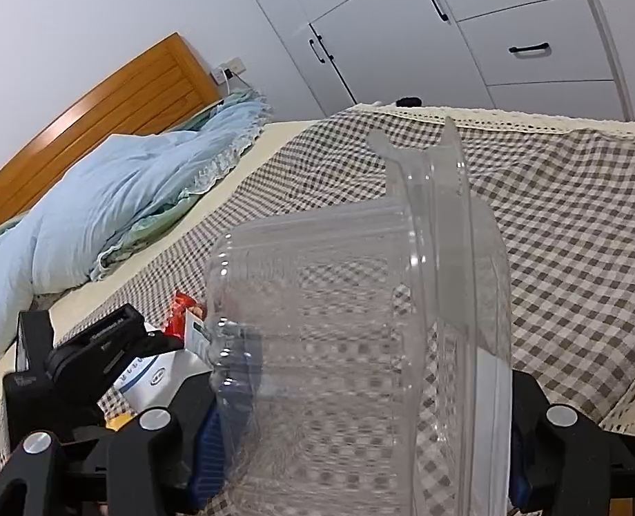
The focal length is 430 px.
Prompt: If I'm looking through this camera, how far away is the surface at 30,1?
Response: It's 151.4 cm away.

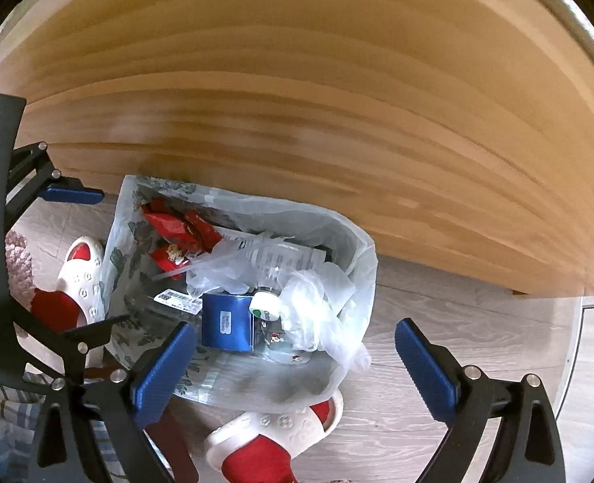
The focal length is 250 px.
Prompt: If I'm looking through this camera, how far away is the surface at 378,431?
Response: It's 35.5 cm away.

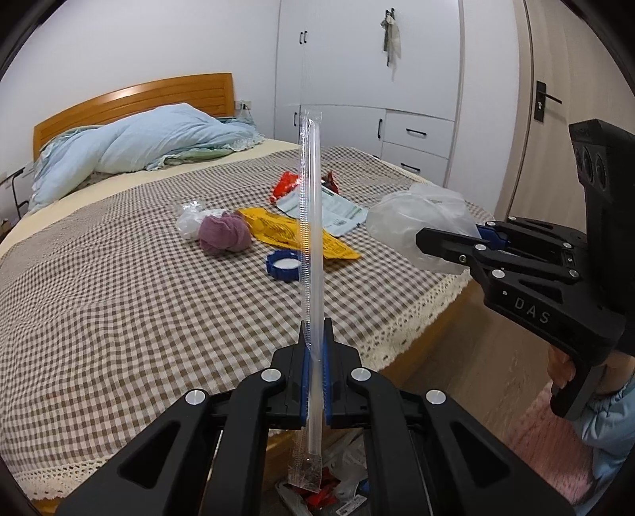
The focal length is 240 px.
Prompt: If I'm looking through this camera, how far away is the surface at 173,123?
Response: It's 88.1 cm away.

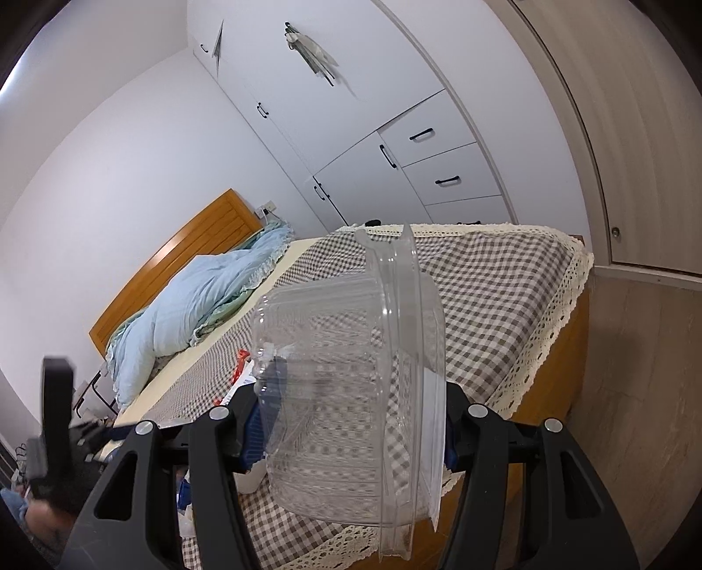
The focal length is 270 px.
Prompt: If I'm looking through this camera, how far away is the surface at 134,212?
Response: It's 160.4 cm away.

